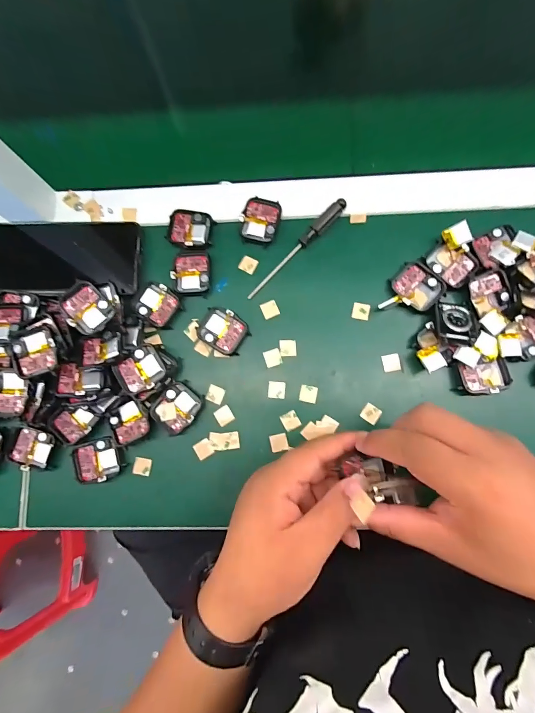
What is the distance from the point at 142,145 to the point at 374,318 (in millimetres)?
602

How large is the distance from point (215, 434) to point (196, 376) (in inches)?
2.29

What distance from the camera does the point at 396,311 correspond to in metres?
0.33

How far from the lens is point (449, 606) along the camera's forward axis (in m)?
0.24

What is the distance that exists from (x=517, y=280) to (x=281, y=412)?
0.25 meters

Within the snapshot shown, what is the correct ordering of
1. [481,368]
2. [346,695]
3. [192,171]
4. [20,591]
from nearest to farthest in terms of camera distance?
[346,695] < [481,368] < [192,171] < [20,591]

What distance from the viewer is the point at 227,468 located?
32.3cm

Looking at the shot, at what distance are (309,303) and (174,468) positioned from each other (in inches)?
8.03

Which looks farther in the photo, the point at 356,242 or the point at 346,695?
the point at 356,242

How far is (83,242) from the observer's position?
41.9 cm

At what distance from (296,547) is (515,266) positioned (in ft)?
1.01

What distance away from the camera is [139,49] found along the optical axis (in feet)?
2.02

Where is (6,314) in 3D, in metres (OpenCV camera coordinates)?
(-0.245, -0.039, 0.324)

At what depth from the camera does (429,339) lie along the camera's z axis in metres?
0.32

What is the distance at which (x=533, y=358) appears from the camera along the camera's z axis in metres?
0.32

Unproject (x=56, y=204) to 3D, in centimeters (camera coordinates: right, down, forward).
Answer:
(-22.1, -16.0, 36.3)

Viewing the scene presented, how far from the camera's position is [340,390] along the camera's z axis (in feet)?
1.07

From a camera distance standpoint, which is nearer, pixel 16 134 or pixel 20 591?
pixel 16 134

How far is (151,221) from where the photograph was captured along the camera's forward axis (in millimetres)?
354

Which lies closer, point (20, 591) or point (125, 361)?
point (125, 361)

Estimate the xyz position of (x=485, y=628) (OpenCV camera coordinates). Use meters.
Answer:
(0.138, 0.172, 0.219)

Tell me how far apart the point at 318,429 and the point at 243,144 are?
718mm

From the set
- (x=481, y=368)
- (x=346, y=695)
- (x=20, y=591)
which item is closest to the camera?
(x=346, y=695)
